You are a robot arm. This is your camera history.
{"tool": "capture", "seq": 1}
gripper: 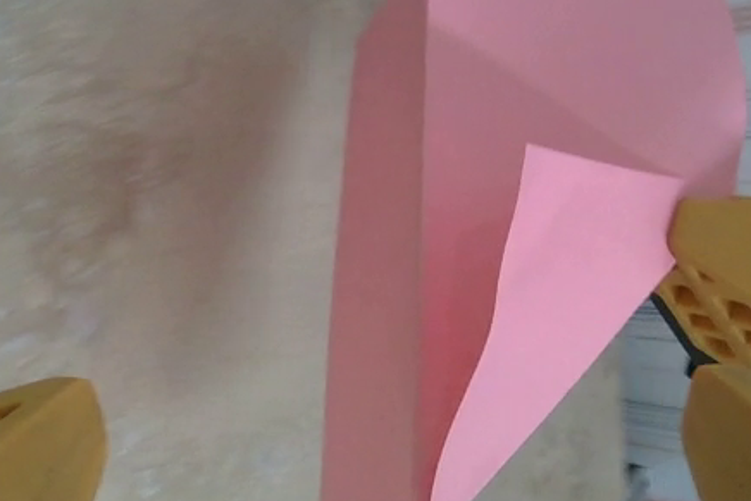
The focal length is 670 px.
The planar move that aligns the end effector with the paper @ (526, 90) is 3.8 centimetres to the right and 0.7 centimetres up.
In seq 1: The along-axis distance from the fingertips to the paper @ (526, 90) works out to 10.3 centimetres.
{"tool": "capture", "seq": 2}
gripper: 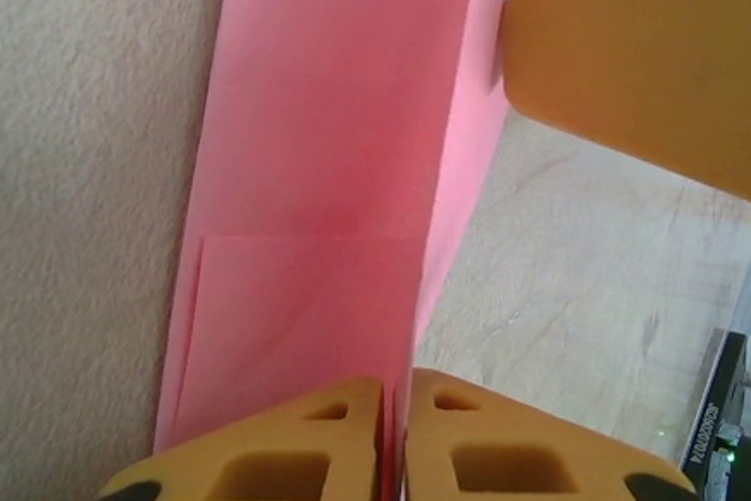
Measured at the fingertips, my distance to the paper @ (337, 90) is 4.4 centimetres.
